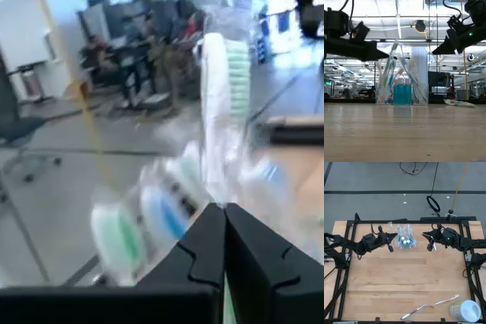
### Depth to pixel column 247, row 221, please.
0.09 metres.

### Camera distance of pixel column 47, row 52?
4.97 metres.

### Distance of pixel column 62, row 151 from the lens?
3.97 metres.

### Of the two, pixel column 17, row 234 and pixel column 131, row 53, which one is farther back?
Pixel column 131, row 53.

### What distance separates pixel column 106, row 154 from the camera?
3.50 metres.

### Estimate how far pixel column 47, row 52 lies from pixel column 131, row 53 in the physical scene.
1.29 metres.

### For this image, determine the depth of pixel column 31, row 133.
3.27 metres.

